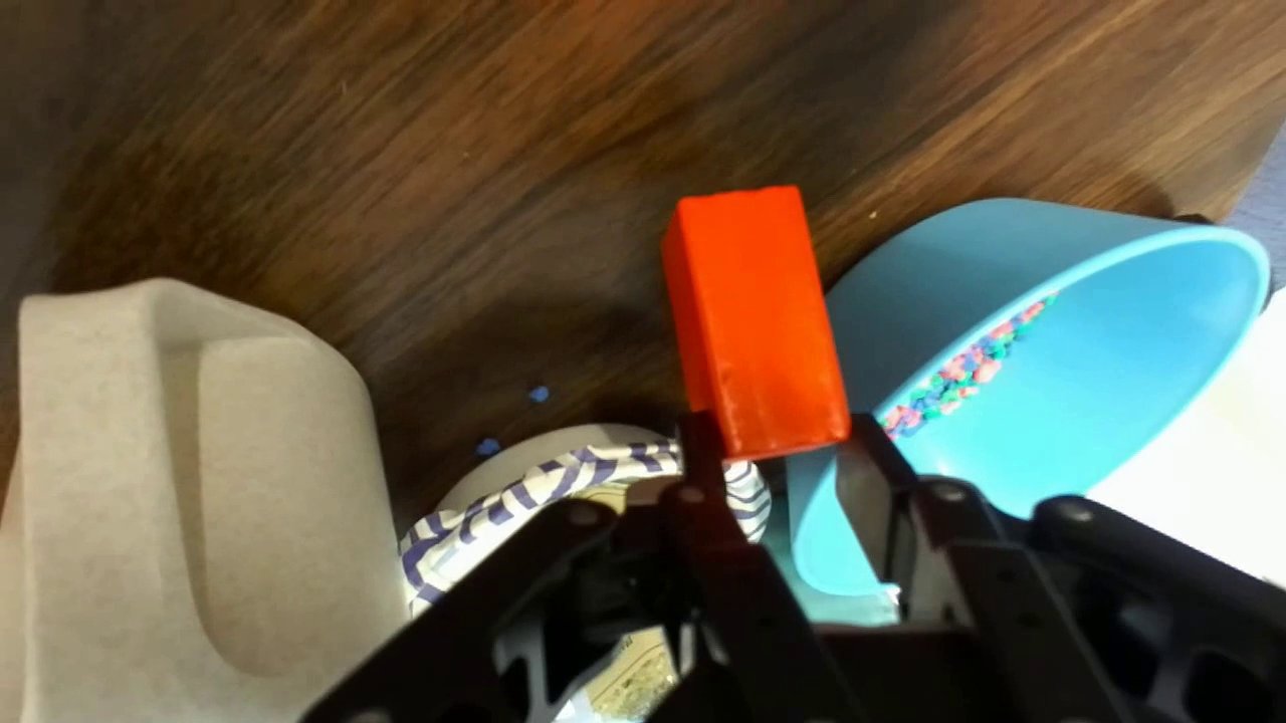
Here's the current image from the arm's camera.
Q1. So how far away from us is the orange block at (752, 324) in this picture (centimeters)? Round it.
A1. 16cm

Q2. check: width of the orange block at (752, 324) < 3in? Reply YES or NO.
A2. YES

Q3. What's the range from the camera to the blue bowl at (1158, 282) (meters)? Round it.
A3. 0.26m

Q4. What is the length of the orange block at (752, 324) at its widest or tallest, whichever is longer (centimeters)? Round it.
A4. 6cm

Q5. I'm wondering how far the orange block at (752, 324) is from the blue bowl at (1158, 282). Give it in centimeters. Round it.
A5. 18cm

